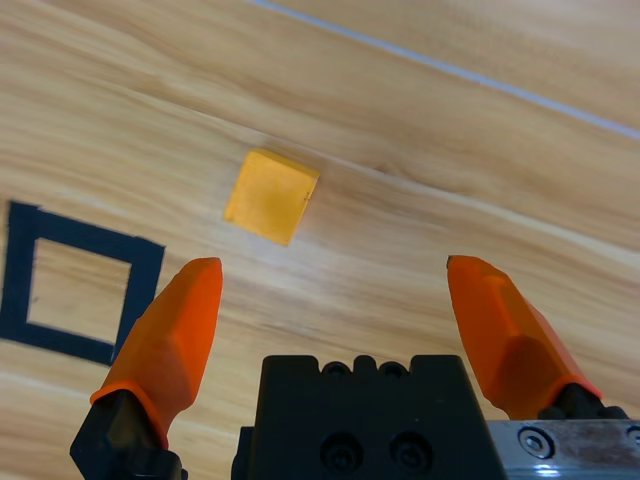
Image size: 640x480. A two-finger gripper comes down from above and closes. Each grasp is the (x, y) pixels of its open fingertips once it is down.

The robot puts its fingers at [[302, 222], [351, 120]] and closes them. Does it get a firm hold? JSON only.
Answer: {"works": false, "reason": "finger_hits_object"}

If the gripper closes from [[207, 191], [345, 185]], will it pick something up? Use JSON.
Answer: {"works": true}

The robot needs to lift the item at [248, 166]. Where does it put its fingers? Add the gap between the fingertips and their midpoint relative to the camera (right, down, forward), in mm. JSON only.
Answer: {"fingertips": [[228, 170], [322, 212]], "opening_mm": 61, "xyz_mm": [-26, -33, 233]}

